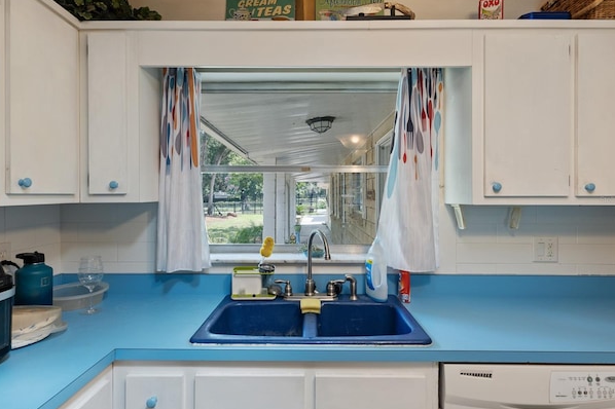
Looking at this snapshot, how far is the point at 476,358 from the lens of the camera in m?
1.21

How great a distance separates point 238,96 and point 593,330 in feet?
6.18

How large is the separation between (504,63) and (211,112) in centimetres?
143

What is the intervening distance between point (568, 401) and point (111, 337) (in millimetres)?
1532

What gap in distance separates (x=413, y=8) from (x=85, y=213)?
6.45 ft

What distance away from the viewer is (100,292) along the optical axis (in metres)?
1.65

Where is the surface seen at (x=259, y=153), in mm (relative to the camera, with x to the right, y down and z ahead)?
(-261, -278, 2008)

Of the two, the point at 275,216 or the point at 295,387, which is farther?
the point at 275,216

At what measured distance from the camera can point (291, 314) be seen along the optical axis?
1.71 m

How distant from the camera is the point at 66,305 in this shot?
159cm

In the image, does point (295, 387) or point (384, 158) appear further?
point (384, 158)

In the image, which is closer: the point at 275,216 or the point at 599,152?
the point at 599,152

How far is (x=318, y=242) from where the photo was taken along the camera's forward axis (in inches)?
78.6

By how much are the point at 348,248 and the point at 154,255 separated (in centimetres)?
100

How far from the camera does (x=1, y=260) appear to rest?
1.50 m

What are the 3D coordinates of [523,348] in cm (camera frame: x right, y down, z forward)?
(71, 48, 122)

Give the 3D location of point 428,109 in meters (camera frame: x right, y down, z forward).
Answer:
(0.57, -0.45, 1.74)

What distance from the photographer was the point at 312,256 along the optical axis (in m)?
1.90

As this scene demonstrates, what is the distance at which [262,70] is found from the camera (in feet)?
5.98

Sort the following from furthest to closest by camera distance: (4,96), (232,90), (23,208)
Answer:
(232,90)
(23,208)
(4,96)

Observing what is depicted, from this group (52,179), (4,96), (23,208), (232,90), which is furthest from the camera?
(232,90)

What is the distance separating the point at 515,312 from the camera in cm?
158

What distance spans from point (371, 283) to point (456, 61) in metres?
1.05
